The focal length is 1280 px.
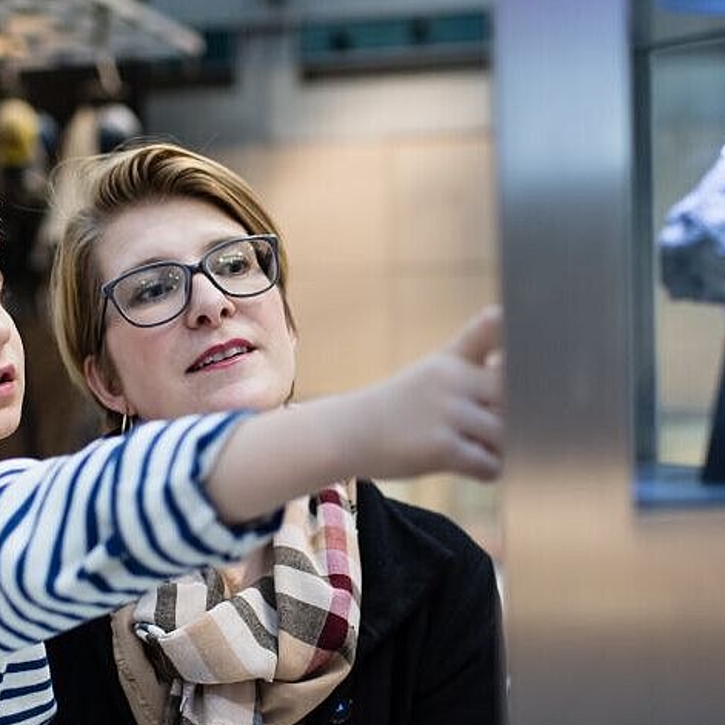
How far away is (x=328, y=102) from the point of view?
7343 millimetres

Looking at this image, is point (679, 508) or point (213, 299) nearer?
point (679, 508)

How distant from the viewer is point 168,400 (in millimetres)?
1228

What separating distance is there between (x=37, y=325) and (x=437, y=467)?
4403mm

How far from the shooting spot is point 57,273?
1.35 m

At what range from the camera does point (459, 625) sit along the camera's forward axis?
4.09 feet

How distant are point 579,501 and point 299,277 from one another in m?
6.81

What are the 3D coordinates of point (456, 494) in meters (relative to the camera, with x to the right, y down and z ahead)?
(0.45, 0.63, 6.16)

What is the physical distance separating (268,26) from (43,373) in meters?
3.49

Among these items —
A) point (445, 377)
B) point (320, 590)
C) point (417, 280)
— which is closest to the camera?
point (445, 377)

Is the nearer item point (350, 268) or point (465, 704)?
point (465, 704)

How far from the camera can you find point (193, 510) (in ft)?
2.14

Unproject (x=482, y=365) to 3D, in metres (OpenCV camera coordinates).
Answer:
(0.06, 0.00, 0.64)

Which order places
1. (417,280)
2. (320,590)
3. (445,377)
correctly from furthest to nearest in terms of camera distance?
(417,280) > (320,590) > (445,377)

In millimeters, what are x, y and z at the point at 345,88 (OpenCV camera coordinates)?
(-98, -1566, 7340)

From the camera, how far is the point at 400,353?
7167 millimetres

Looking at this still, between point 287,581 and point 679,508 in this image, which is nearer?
point 679,508

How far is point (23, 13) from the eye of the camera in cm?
482

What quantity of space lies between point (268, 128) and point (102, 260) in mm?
6225

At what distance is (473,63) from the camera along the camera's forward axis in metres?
7.13

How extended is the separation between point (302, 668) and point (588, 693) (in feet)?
1.76

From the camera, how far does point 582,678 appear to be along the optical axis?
0.63m

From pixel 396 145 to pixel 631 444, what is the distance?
266 inches
